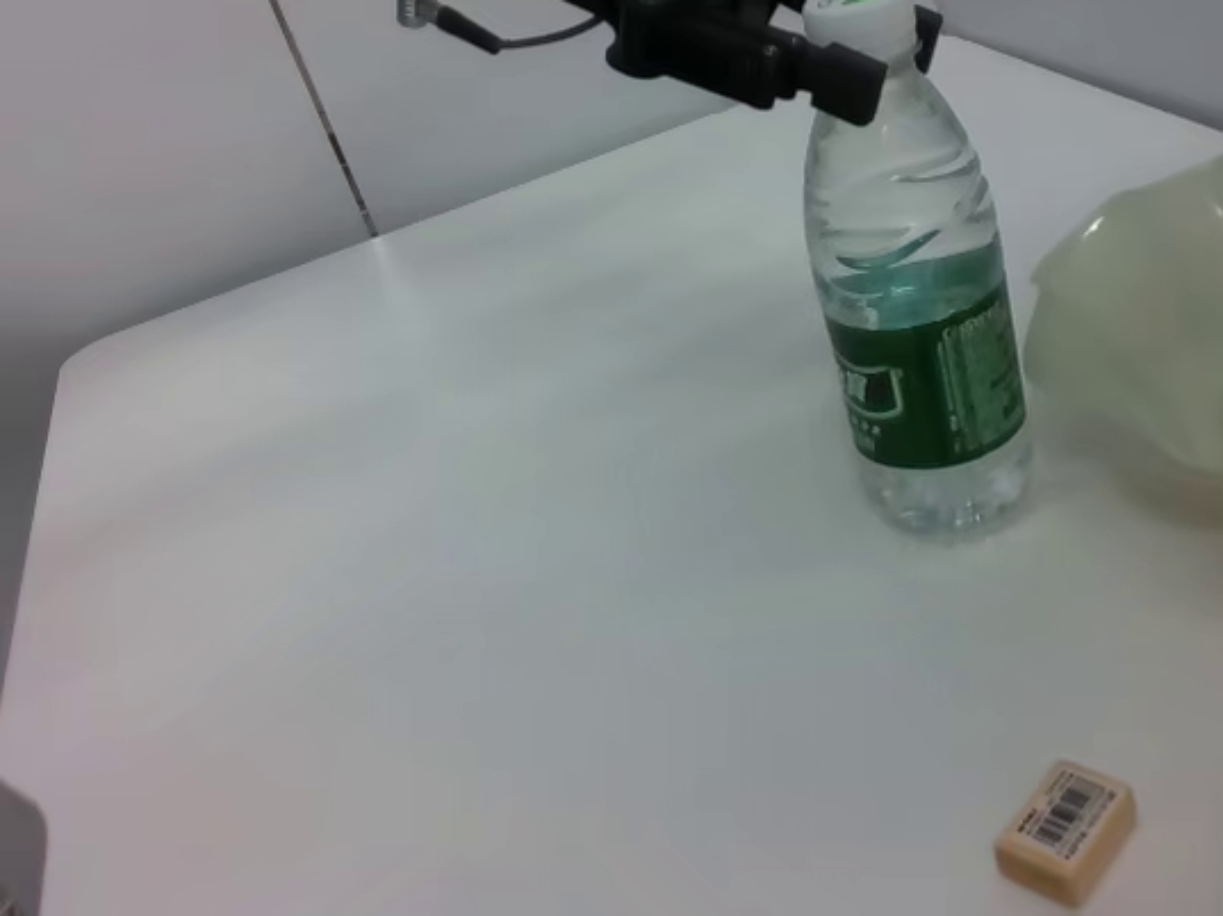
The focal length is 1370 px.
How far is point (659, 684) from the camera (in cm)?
43.7
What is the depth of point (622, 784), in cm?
40.3
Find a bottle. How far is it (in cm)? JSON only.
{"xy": [903, 238], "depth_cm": 41.8}
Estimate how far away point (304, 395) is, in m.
0.686
